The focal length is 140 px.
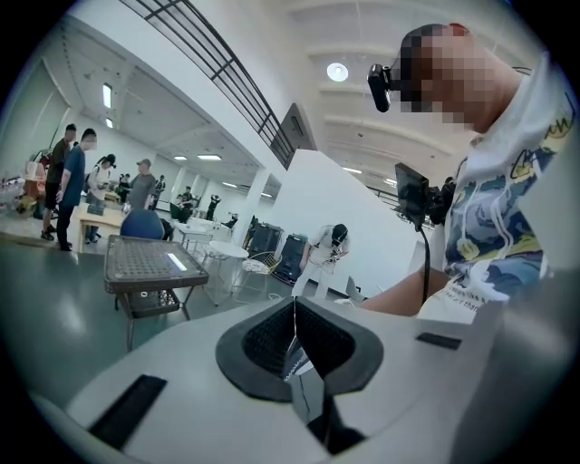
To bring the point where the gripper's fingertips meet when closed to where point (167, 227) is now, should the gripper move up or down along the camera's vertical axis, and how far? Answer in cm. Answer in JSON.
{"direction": "up", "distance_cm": 9.0}

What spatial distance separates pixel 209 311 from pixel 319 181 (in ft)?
12.374

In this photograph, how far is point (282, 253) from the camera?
3241mm

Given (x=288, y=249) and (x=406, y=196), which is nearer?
(x=406, y=196)

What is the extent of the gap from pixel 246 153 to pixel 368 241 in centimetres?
369.5

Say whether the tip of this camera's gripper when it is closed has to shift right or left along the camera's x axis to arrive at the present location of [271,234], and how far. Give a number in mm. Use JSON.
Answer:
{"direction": "left", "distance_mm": 526}

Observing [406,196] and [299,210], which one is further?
[299,210]

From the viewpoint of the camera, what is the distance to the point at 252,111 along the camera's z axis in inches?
97.51

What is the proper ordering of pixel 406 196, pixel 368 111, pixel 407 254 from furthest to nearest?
pixel 368 111 > pixel 407 254 > pixel 406 196

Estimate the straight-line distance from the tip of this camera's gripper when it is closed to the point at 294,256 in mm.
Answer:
3056

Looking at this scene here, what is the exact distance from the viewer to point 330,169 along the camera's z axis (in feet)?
12.004

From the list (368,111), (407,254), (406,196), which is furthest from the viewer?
(368,111)

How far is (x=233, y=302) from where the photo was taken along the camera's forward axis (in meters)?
1.663

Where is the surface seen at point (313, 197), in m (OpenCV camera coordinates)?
(0.582, -0.945, 3.763)

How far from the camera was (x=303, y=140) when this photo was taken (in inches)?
244.92

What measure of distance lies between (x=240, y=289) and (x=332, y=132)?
6.592 meters

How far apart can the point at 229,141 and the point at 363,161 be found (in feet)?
19.307

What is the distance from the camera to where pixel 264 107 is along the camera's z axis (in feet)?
8.679

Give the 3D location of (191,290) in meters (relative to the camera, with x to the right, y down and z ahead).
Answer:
(-0.709, 0.422, 0.797)

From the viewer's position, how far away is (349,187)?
346.5 centimetres

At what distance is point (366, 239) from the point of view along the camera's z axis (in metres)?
3.267

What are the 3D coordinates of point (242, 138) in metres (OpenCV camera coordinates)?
(-1.035, -1.924, 2.443)

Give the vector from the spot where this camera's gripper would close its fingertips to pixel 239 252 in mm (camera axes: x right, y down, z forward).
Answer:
(-694, 230, 1602)

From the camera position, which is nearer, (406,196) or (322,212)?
(406,196)

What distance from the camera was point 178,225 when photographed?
7.107 ft

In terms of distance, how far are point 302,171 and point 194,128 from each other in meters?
3.167

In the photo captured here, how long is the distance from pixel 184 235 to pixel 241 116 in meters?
2.512
